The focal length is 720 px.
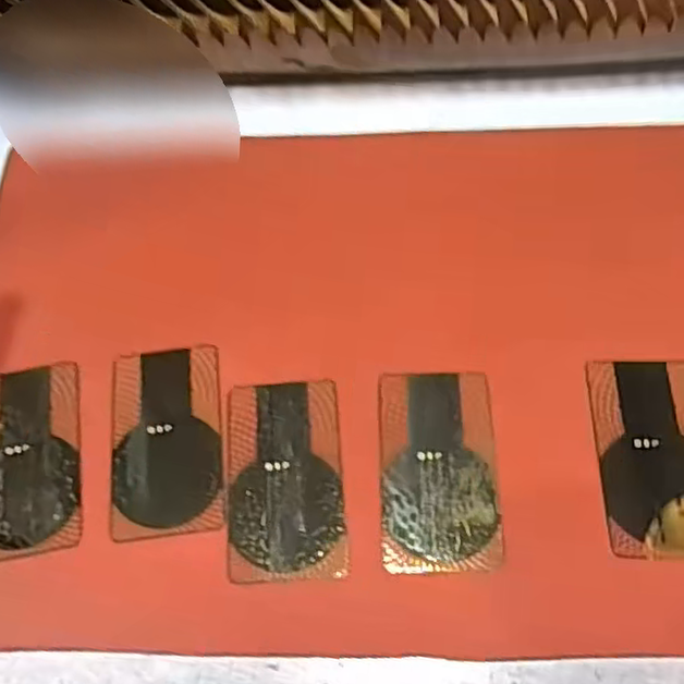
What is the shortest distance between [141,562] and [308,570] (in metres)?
0.069

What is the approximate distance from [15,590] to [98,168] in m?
0.201

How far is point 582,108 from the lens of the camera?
0.408m

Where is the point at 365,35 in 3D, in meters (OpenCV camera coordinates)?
(0.013, -0.165, 0.388)

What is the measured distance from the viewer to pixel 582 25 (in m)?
0.381

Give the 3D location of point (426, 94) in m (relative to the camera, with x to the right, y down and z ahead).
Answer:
(0.049, -0.142, 0.414)

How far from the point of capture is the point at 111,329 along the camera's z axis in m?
0.342

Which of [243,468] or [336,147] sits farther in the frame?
[336,147]

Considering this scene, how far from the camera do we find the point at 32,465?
0.315 metres

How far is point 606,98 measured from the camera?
0.407m

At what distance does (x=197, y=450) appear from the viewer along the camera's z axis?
0.313 meters

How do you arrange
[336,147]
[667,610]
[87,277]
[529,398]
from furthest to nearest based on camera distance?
[336,147], [87,277], [529,398], [667,610]

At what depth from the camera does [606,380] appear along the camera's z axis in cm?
32.0

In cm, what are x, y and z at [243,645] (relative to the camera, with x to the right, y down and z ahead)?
(-3.9, 11.9, 28.3)

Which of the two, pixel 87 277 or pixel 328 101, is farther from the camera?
pixel 328 101

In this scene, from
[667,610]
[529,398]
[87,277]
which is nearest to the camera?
[667,610]

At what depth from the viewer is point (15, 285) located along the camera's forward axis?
0.355 m

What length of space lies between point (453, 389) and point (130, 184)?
19.1 centimetres

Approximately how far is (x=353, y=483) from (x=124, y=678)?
11.8 centimetres

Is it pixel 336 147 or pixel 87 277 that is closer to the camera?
pixel 87 277

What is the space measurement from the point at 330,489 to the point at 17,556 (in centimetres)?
13.2

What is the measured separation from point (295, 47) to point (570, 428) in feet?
0.819

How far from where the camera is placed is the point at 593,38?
384mm
